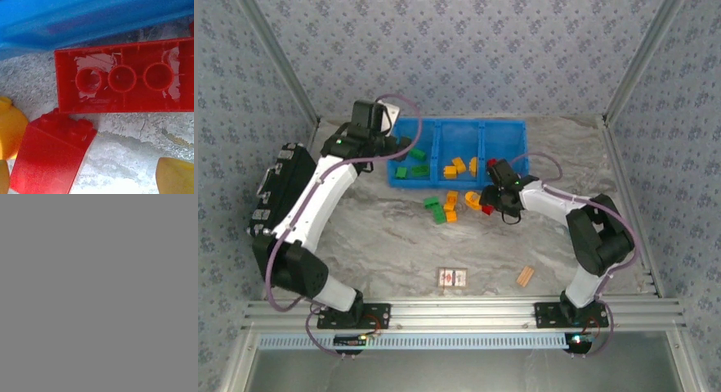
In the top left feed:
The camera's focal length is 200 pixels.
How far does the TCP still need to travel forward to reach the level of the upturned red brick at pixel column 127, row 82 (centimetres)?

Approximately 2 cm.

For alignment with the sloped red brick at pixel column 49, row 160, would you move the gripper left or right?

Looks like left.

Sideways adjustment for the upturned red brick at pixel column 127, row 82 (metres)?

From here, 0.02 m right.

